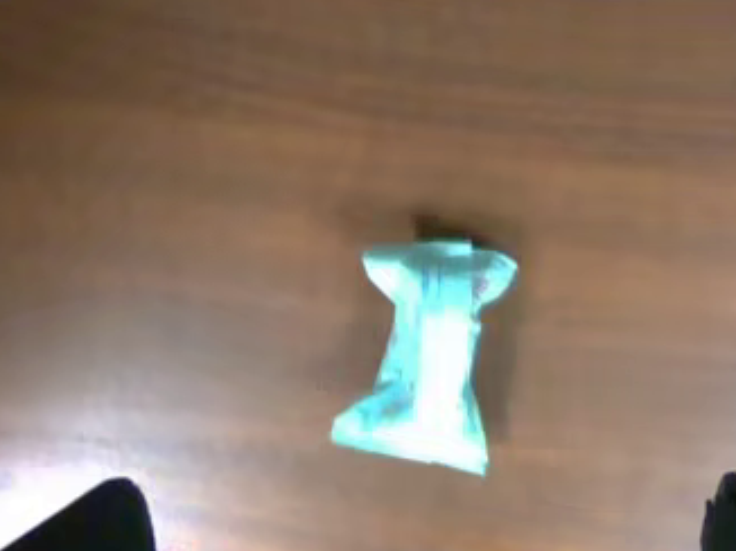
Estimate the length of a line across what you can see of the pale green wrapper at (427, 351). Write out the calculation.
Physical span ≈ 11.6 cm
Endpoints: (408, 457), (447, 242)
Span in the image = sqrt((447 - 408)^2 + (457 - 242)^2) = 219 px
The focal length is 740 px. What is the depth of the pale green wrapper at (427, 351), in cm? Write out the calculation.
Distance = focal length * physical span / span in the image = 740 * 11.6 / 219 = 39.2 cm
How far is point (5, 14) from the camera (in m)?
0.399
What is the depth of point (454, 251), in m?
0.379
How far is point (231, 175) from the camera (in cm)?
40.3
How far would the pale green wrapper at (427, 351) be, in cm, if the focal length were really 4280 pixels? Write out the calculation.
Distance = focal length * physical span / span in the image = 4280 * 11.6 / 219 = 226.7 cm
